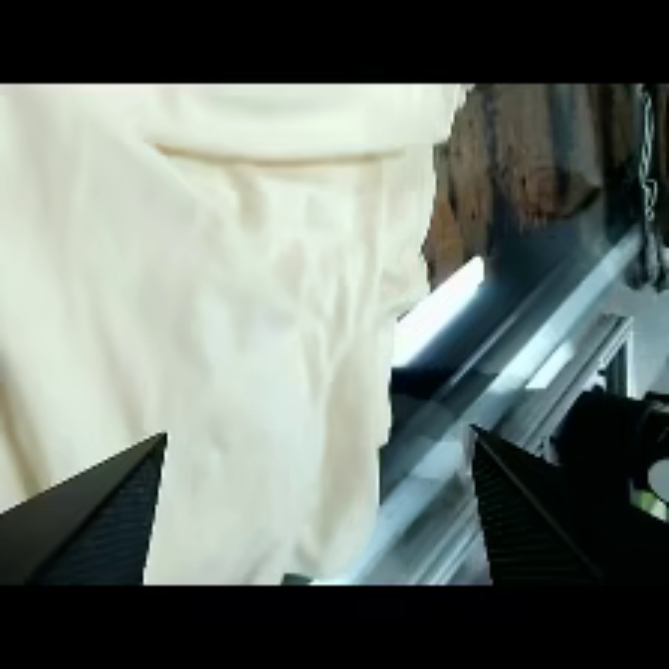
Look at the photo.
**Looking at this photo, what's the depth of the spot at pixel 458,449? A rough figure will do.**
~24 inches

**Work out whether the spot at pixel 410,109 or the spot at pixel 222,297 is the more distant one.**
The spot at pixel 410,109

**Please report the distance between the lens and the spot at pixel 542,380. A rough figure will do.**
~29 inches

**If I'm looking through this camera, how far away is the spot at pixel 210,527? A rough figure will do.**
~16 inches

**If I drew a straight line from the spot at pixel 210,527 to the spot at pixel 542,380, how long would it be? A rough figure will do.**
~17 inches

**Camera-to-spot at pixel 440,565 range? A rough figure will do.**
~24 inches

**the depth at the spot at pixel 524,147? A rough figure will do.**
~25 inches

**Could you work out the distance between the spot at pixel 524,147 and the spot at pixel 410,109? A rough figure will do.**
~7 inches

